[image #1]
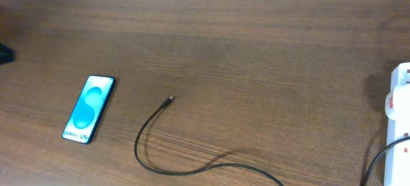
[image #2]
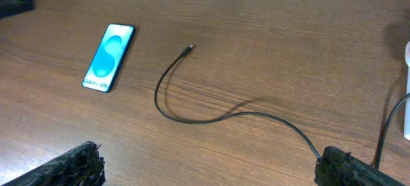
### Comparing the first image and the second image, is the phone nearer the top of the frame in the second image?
yes

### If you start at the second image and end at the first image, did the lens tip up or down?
up

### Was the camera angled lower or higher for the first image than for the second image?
higher

